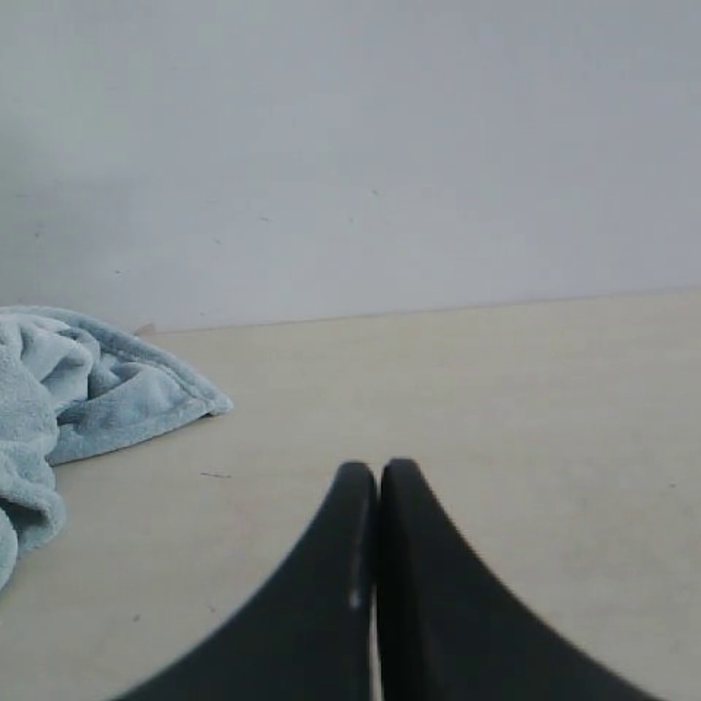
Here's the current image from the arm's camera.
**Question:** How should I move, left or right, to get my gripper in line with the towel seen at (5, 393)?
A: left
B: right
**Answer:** A: left

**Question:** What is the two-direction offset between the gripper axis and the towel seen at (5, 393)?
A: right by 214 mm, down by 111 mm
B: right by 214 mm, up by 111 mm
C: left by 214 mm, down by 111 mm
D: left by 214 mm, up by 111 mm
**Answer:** C: left by 214 mm, down by 111 mm

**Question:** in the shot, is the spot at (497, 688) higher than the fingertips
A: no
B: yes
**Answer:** A: no

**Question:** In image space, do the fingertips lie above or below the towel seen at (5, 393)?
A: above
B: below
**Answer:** B: below

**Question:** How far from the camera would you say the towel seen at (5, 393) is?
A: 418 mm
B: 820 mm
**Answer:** A: 418 mm

